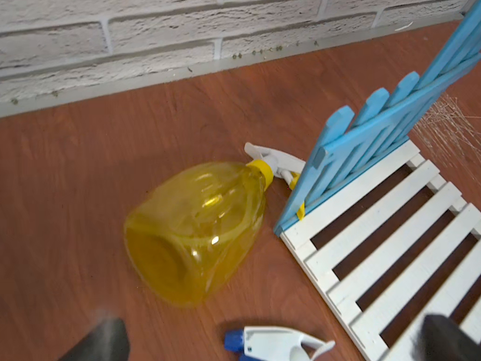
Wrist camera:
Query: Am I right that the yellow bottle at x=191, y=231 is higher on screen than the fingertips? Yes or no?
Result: Yes.
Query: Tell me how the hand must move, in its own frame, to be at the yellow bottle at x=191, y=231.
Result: Left 61 millimeters, down 62 millimeters, forward 114 millimeters.
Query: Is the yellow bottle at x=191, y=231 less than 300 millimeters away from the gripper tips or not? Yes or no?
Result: Yes.
